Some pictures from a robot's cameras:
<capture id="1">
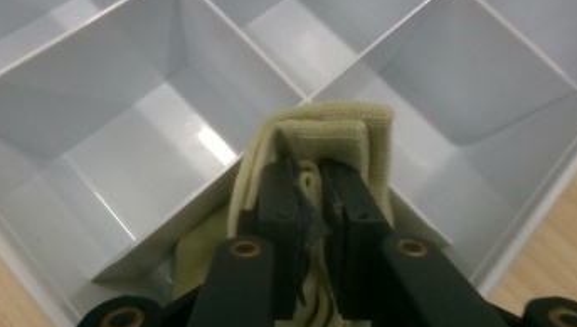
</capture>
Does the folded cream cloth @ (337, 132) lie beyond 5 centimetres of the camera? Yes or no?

Yes

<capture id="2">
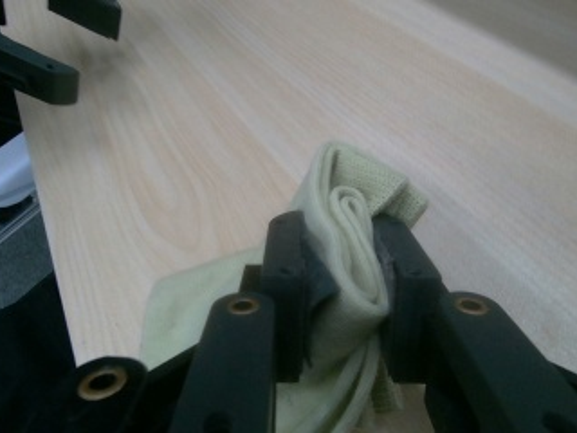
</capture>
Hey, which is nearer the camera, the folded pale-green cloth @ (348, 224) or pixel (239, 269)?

The folded pale-green cloth @ (348, 224)

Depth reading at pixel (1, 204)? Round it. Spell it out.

One hundred forty-eight centimetres

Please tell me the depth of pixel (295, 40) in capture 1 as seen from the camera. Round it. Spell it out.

Eighteen centimetres

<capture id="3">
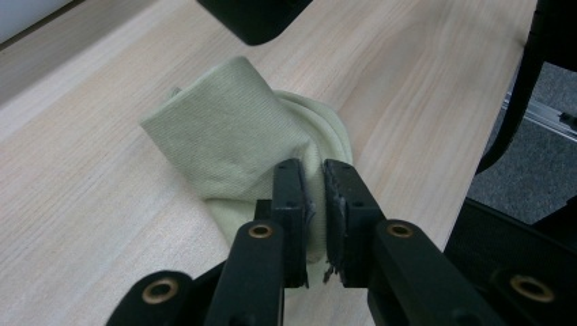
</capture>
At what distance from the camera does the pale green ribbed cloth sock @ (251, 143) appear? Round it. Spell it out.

Ten centimetres

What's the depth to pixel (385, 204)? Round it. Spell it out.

Fourteen centimetres

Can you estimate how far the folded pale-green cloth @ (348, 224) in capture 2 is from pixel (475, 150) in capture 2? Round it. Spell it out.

Seven centimetres

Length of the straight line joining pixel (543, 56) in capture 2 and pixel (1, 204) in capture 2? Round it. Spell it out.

One hundred seventy-eight centimetres

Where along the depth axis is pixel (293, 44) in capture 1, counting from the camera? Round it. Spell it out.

Eighteen centimetres

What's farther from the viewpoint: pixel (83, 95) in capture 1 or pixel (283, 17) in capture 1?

Pixel (283, 17) in capture 1

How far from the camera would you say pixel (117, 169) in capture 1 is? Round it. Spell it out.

Fifteen centimetres

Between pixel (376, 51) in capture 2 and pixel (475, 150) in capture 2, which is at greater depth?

Pixel (376, 51) in capture 2

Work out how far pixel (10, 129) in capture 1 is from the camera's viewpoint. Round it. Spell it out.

Eleven centimetres

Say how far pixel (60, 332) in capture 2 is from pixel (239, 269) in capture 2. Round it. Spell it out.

Twenty-four centimetres

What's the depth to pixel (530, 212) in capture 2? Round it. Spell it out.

Twelve centimetres

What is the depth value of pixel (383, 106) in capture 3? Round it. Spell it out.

Sixteen centimetres

